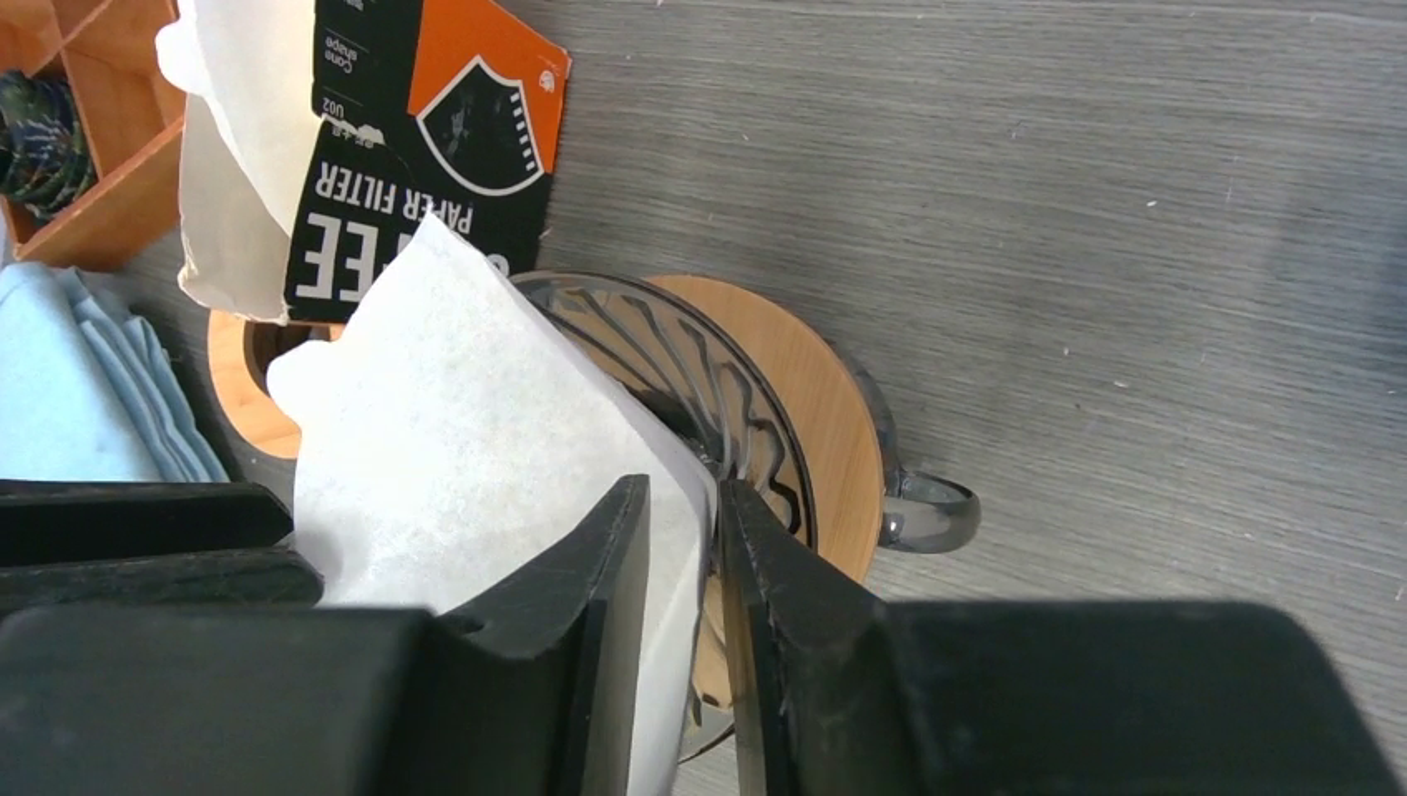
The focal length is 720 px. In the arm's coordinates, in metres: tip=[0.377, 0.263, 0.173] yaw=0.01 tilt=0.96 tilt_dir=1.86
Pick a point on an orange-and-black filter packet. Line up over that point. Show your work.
Orange-and-black filter packet: pixel (433, 115)
Where the gripper would land: (826, 461)
Gap right in the image ≈ -0.127 m
Gap up in the image ≈ 0.130 m
Image right, in the arm's axes = (cos(yaw), sin(yaw)) = (cos(0.01), sin(0.01)) = (1.000, 0.010)
Image up, in the arm's axes = (-sin(yaw), cos(yaw)) = (-0.010, 1.000)
Move = gap right × image right + gap up × image up = -0.127 × (1.000, 0.010) + 0.130 × (-0.010, 1.000) = (-0.128, 0.129) m
Goal = tip + move = (0.377, 0.263) + (-0.128, 0.129) = (0.249, 0.392) m
Length of the move = √((-0.128)² + 0.129²) = 0.182 m
Lined up to begin with (within 0.02 m)? 0.182 ≥ 0.02, so no
